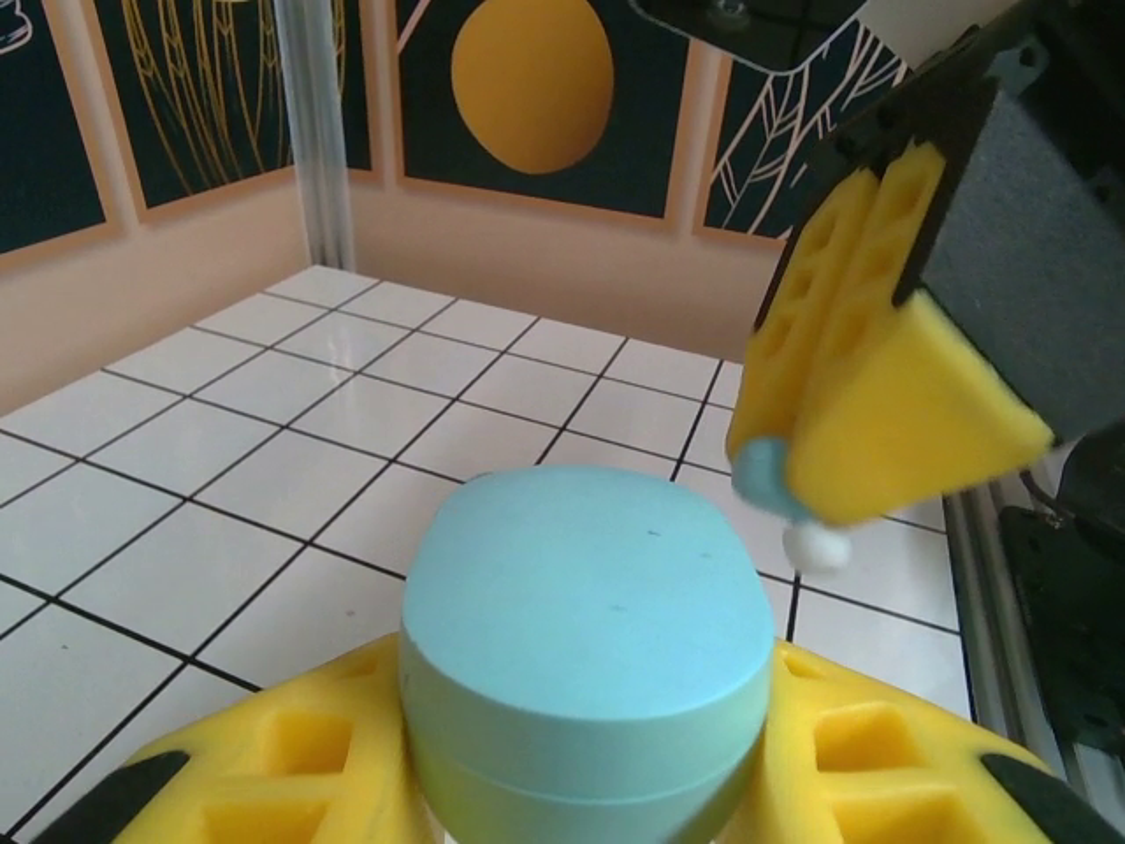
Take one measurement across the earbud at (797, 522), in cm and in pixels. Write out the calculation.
Actual span ≈ 2.7 cm
Endpoints: (745, 443), (829, 571)
Apparent span = sqrt((829 - 745)^2 + (571 - 443)^2) = 153 px
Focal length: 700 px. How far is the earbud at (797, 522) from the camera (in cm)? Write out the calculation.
Depth = focal length * actual span / apparent span = 700 * 2.7 / 153 = 12.4 cm
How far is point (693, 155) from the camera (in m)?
0.684
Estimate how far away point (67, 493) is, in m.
0.470
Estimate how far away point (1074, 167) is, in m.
0.107
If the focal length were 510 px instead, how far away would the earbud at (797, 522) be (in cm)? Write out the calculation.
Depth = focal length * actual span / apparent span = 510 * 2.7 / 153 = 9.0 cm
